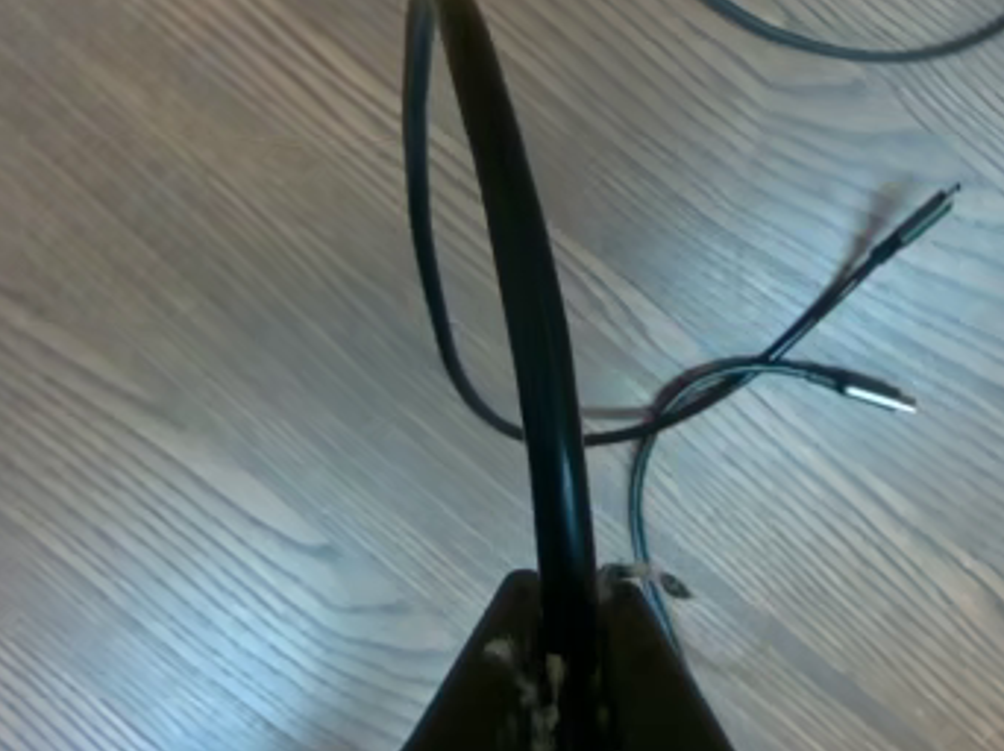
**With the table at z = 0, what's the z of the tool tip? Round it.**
29 cm

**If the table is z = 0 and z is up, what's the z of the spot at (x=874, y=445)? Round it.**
0 cm

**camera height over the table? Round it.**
39 cm

